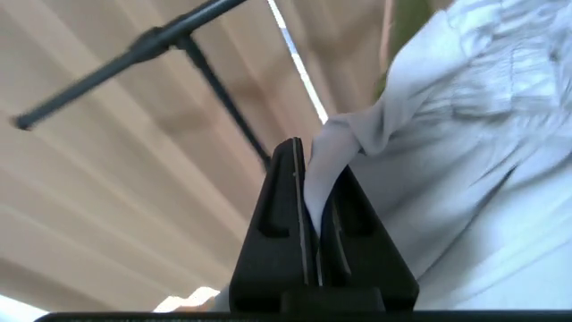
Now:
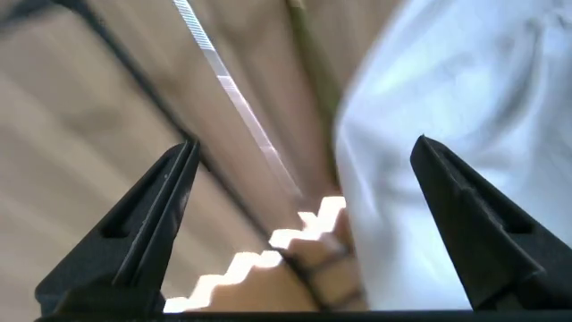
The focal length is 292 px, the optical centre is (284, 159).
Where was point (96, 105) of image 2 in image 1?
[187, 109]
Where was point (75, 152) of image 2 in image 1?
[165, 148]
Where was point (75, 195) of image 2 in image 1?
[161, 183]
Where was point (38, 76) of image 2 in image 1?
[143, 83]
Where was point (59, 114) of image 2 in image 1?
[155, 116]
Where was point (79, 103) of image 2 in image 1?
[172, 107]
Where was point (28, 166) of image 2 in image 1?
[127, 156]
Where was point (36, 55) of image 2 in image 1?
[143, 65]
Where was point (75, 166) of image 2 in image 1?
[163, 160]
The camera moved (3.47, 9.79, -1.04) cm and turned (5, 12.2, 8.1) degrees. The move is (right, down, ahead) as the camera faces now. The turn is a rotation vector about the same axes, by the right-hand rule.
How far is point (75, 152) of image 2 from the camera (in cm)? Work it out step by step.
Same point in image 1: (165, 148)
Lens distortion: small
Without the rotation = (165, 148) rotated by (-5, -12.2, -8.1) degrees = (85, 198)
Parallax in y = 198 - 152 = 46 px
Pixels from centre = 198 - 159 = 39 px
Depth = (focal length * move down - pixels from centre * move ahead) / parallax = (292 * 9.79 - 39 * (-1.04)) / 46 = (2858.68 - (-40.56)) / 46 = 2899.24 / 46 = 63.0 cm
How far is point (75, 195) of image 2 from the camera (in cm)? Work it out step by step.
Same point in image 1: (161, 183)
Lens distortion: small
Without the rotation = (161, 183) rotated by (-5, -12.2, -8.1) degrees = (84, 238)
Parallax in y = 238 - 195 = 43 px
Pixels from centre = 238 - 159 = 79 px
Depth = (focal length * move down - pixels from centre * move ahead) / parallax = (292 * 9.79 - 79 * (-1.04)) / 43 = (2858.68 - (-82.16)) / 43 = 2940.84 / 43 = 68.4 cm
